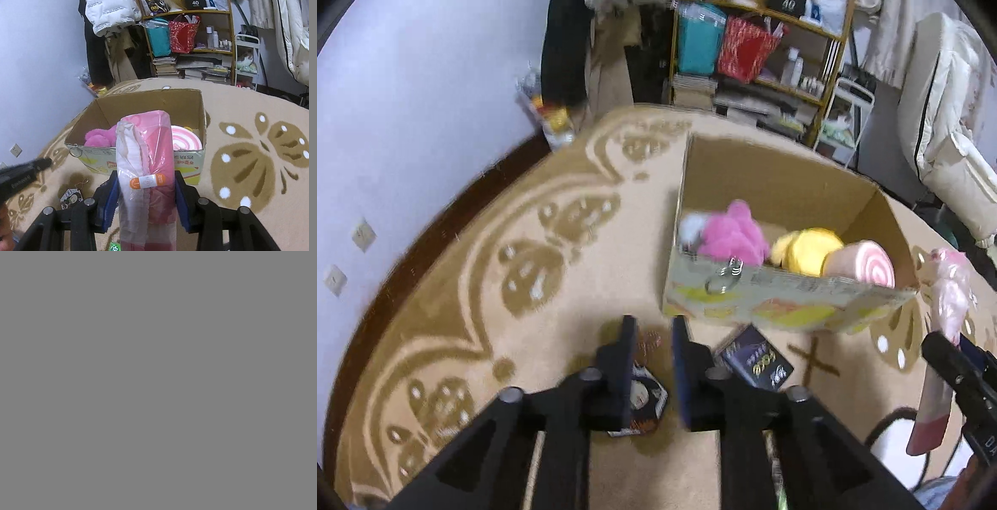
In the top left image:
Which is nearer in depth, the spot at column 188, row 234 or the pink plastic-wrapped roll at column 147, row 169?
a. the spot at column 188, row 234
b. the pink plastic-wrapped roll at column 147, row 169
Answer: b. the pink plastic-wrapped roll at column 147, row 169
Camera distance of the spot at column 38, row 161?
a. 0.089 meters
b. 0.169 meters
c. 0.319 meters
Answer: b. 0.169 meters
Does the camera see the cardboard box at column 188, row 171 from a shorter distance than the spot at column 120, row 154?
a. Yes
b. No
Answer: b. No
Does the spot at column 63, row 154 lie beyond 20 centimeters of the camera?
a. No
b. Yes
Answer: b. Yes
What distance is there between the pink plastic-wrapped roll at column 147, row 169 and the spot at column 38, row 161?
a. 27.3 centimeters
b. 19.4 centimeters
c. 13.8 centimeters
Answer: b. 19.4 centimeters
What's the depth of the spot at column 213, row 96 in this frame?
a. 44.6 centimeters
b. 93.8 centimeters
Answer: a. 44.6 centimeters
